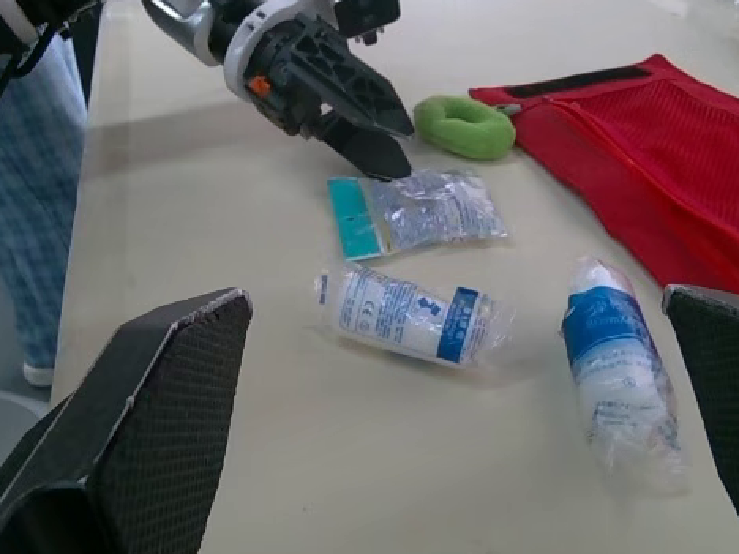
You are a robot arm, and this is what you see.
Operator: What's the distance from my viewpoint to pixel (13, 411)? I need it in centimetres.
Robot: Approximately 39.2 cm.
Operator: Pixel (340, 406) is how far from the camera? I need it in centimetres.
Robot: Approximately 25.8 cm.
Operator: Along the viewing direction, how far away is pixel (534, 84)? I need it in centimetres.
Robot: Approximately 49.3 cm.
